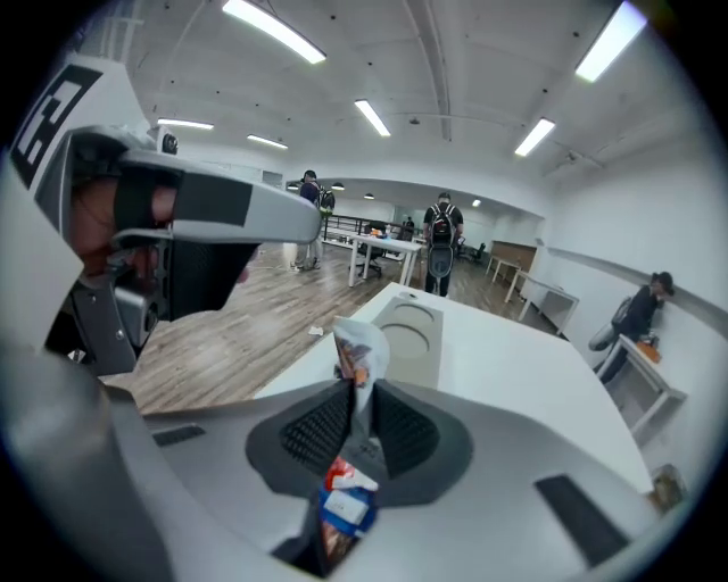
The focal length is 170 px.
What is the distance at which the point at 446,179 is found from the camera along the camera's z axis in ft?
11.038

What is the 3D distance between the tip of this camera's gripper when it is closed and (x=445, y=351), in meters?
0.299

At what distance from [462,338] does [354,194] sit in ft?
20.255

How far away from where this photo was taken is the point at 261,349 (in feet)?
3.805

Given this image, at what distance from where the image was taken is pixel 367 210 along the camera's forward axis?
216.79 inches

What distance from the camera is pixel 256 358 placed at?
42.28 inches

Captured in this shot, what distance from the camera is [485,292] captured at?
130.39 inches

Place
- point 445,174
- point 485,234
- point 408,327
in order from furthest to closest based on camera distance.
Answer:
1. point 485,234
2. point 445,174
3. point 408,327

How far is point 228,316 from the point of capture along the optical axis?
4.572 ft

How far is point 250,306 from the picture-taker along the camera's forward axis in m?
1.627

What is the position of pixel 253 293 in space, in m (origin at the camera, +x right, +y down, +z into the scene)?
(-1.367, -0.015, 1.857)

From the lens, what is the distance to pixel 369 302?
1.609 ft

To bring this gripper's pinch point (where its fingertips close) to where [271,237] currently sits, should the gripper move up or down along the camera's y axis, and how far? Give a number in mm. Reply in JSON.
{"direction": "up", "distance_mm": 82}

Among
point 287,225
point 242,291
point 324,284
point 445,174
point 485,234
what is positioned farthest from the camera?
point 485,234

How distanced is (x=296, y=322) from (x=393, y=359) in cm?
152.4

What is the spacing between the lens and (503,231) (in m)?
4.519

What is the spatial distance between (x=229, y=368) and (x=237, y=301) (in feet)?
3.207

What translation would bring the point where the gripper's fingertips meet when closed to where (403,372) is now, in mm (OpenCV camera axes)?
(49, 36, 78)

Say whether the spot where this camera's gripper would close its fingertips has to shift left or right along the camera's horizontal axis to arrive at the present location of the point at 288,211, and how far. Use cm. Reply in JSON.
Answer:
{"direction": "left", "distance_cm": 3.2}

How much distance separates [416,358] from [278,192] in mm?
218

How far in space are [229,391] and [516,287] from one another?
19.701 ft

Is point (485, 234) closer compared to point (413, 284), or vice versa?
point (413, 284)

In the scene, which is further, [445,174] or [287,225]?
[445,174]

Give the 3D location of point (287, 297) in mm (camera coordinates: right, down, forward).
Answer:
(-936, 26, 1928)

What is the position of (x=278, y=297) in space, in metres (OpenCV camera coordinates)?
(-1.039, 0.026, 1.894)

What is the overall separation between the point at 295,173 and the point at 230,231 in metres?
6.718

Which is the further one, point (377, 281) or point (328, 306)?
point (377, 281)
